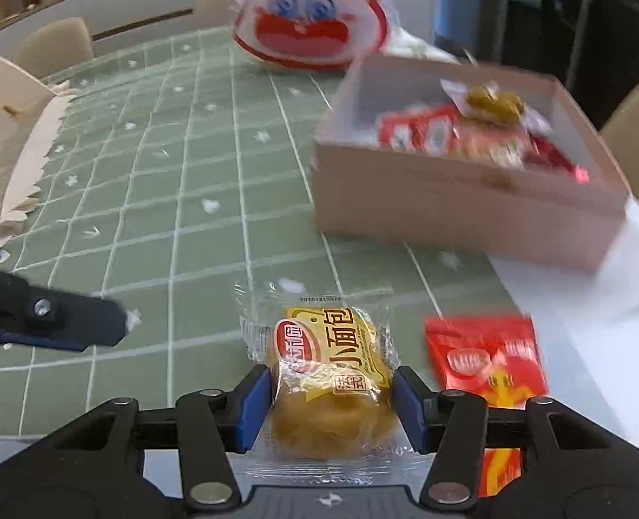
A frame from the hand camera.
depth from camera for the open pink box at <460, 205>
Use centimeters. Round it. I'd estimate 22 cm.
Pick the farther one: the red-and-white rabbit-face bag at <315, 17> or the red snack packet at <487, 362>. It would be the red-and-white rabbit-face bag.
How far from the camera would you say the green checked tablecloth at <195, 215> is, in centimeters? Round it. That's 29 cm.
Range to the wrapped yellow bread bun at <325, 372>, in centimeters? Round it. Around 14 cm.
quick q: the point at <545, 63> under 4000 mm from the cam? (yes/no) Yes.
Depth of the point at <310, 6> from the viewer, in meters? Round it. It's about 0.42 m away.
